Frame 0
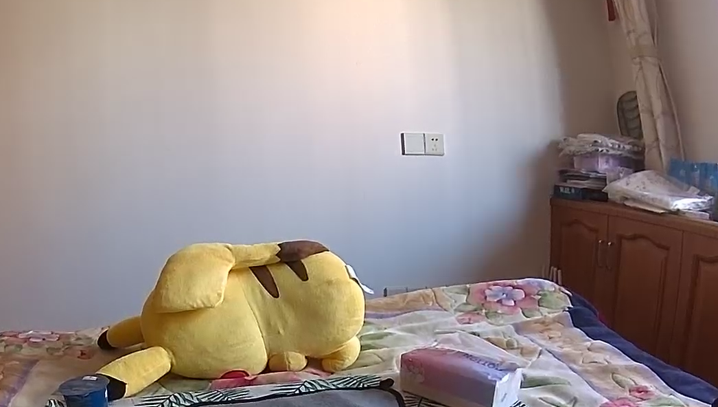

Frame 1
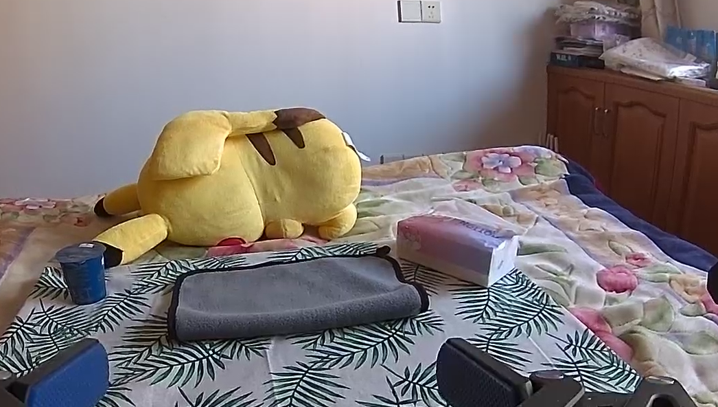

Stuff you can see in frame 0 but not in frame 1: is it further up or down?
up
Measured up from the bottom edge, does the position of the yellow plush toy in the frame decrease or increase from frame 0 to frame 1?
increase
